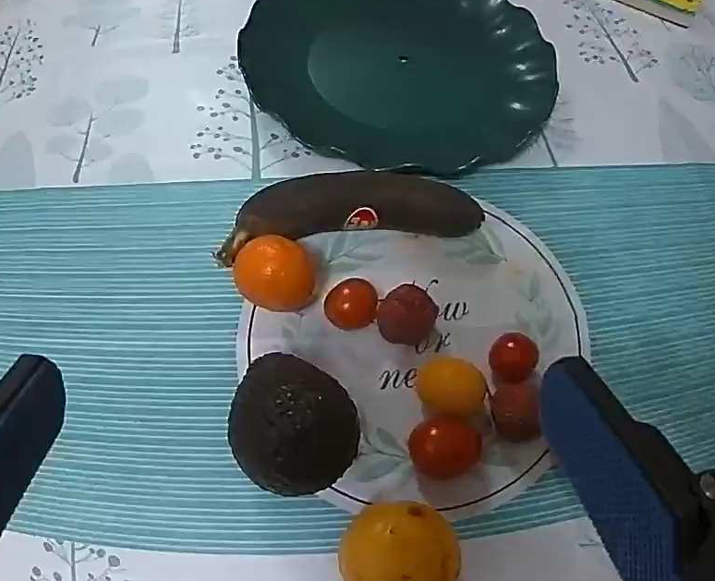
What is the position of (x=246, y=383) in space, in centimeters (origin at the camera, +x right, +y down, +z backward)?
(-5.0, 4.4, -25.8)

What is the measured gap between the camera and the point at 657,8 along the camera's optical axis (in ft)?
1.52

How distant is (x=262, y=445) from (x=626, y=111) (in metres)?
0.37

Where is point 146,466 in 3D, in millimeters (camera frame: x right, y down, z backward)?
(-108, 97, -278)

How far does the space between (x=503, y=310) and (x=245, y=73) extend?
0.23 meters

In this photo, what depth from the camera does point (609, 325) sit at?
0.33 meters

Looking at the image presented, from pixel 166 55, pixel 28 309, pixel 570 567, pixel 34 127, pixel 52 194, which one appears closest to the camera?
pixel 570 567

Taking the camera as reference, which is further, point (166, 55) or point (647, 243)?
point (166, 55)

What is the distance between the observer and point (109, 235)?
1.102ft

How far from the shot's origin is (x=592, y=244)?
353 millimetres

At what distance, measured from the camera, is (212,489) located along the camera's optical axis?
276 mm

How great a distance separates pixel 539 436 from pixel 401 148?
7.94 inches

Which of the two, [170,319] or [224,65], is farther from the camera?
[224,65]

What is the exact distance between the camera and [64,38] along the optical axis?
41.6cm

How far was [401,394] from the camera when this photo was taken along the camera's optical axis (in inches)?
12.03

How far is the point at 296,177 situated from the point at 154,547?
22.4cm

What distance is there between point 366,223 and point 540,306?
11.7cm

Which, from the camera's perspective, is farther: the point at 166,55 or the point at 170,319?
the point at 166,55

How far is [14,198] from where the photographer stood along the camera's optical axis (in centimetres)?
34.2

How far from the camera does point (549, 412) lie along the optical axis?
0.373ft

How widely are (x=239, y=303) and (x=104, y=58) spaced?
0.25 m

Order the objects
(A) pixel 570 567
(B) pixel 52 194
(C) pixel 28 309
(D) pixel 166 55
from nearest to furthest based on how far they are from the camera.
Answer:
(A) pixel 570 567, (C) pixel 28 309, (B) pixel 52 194, (D) pixel 166 55

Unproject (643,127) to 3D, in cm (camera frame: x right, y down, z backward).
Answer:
(23.3, -12.0, -40.2)
